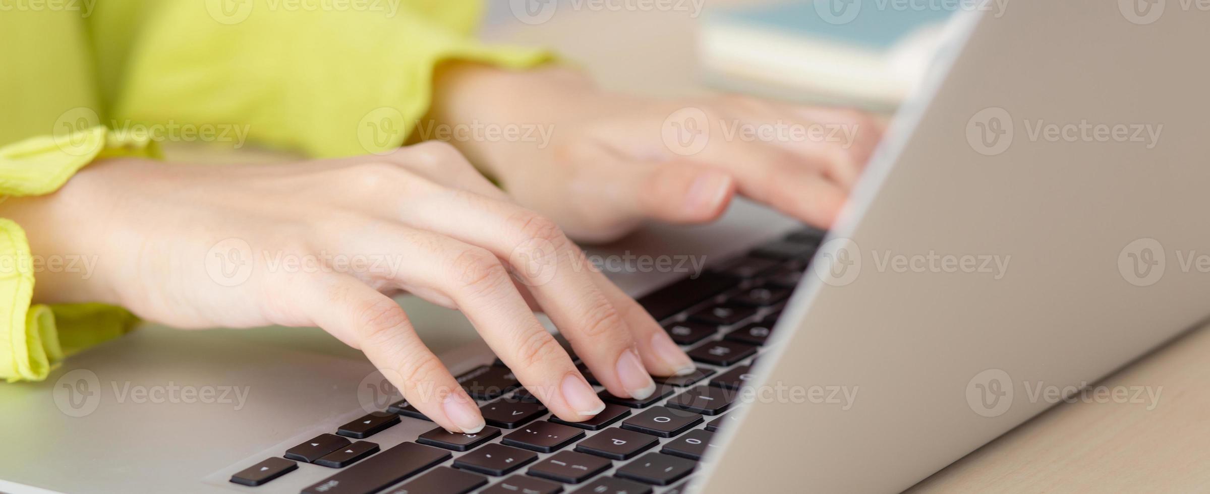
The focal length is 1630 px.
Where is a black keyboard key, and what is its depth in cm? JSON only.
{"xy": [685, 294], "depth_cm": 53.2}
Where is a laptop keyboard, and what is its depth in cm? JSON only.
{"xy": [599, 441], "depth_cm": 41.4}
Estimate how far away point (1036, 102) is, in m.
0.360
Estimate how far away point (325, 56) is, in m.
0.728
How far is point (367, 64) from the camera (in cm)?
70.3
